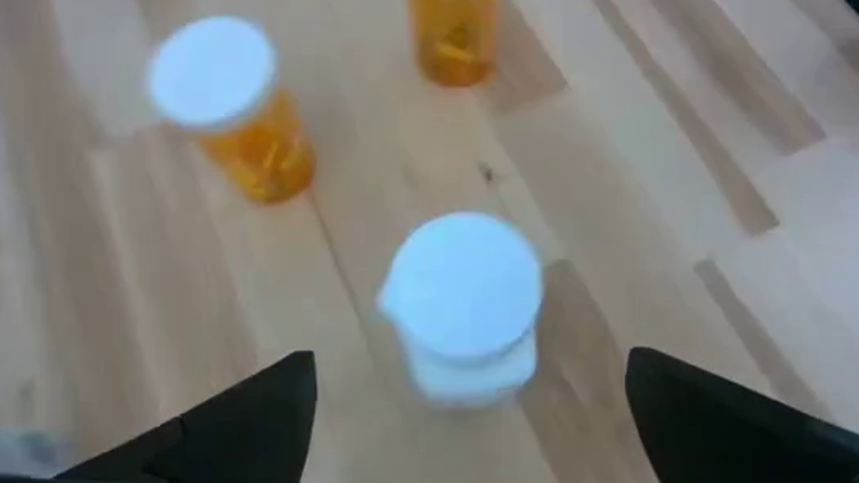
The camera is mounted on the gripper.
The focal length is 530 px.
Measure the gap from the fingertips to the white cap located at [215, 60]. Give it in millimeters. Return JSON.
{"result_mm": 147}
What's the forward offset of the white bottle from the fingertips along the tool axis? Give it in millimeters. Return JSON.
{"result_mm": 27}
left/right + up/down from the gripper's centerline to the white bottle
Give it in millimeters. Return JSON. Positive means right and up.
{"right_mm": 0, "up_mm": 9}
